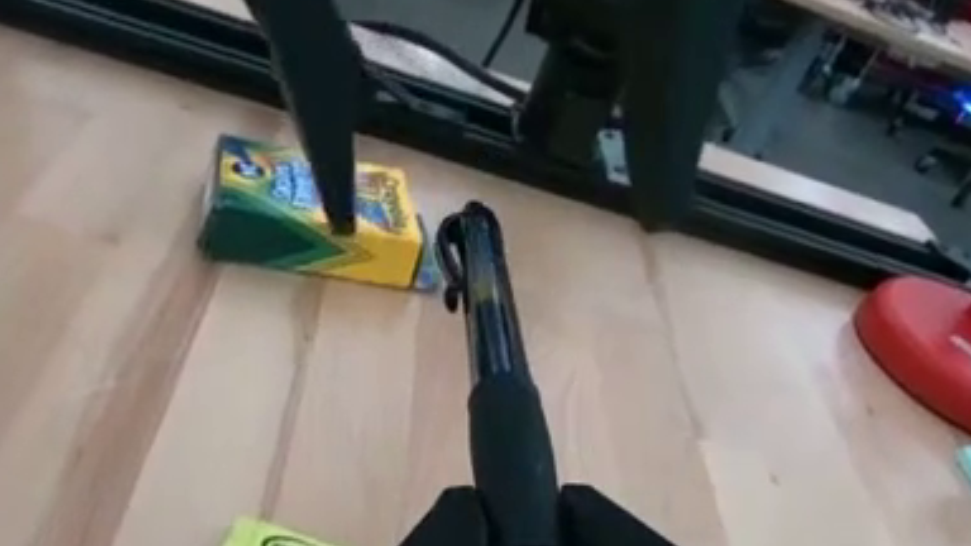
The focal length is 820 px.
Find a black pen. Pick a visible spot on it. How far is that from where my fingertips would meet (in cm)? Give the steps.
Where the fingertips would meet: pixel (517, 517), depth ≈ 10.9 cm
Black pen: pixel (514, 461), depth ≈ 10.3 cm
Ahead = object depth − fingertip depth = 10.3 − 10.9 = -0.6 cm
Right of the fingertips ≈ -0.1 cm
Down from the fingertips ≈ -0.8 cm
Straight-line distance = √(ahead² + right² + down²) = √((-0.6)² + (-0.1)² + (-0.8)²) = 1.0 cm
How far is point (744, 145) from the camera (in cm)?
268.6
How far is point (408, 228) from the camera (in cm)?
39.5
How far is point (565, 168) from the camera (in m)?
0.529
